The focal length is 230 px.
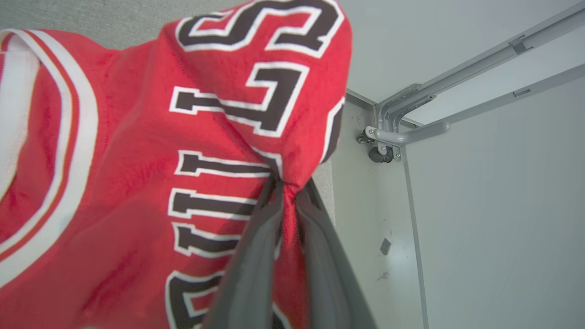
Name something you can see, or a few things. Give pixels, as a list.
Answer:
- bracket [386,132]

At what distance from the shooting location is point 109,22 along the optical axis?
169mm

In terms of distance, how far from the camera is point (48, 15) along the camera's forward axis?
14.5cm

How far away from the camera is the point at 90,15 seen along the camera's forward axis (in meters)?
0.16
